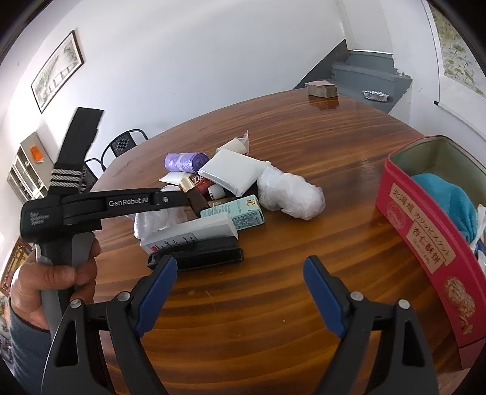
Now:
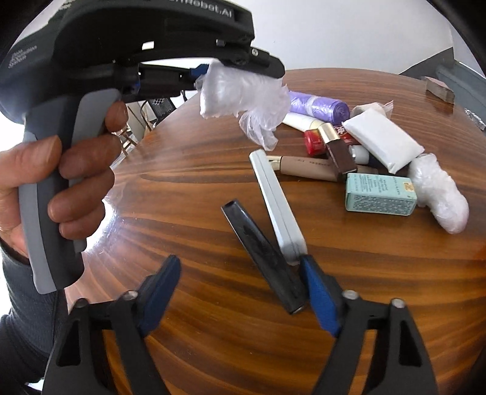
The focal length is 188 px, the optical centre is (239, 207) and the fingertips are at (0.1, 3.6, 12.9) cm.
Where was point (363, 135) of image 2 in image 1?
[212, 176]
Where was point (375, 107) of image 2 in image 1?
[229, 145]
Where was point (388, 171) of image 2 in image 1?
[235, 196]
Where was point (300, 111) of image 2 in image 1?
[175, 170]
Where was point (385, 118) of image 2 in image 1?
[232, 152]
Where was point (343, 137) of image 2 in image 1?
[203, 182]
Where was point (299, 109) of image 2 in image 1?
[174, 168]
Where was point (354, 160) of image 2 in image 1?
[211, 198]
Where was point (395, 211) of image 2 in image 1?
[247, 224]
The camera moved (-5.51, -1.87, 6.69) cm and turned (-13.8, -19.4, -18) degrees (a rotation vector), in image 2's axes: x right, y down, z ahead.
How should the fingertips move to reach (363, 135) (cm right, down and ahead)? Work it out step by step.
Same point in image 1: (212, 176)
Lens distortion: too large to triangulate
Depth: about 13.7 cm
Right of the camera: about 11.6 cm
Down from the camera: about -6.7 cm
From the fingertips = (right, down, depth) - fingertips = (11.6, -6.7, 13.7) - (0.1, 3.6, 12.9) = (11.5, -10.3, 0.8) cm
Would the fingertips close on that exact spot? no
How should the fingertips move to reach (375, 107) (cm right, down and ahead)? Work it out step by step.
Same point in image 1: (229, 145)
Lens distortion: too large to triangulate
Depth: about 16.7 cm
Right of the camera: about 17.4 cm
Down from the camera: about -12.9 cm
From the fingertips = (right, down, depth) - fingertips = (17.4, -12.9, 16.7) - (0.1, 3.6, 12.9) = (17.3, -16.5, 3.8) cm
Would the fingertips close on that exact spot? no
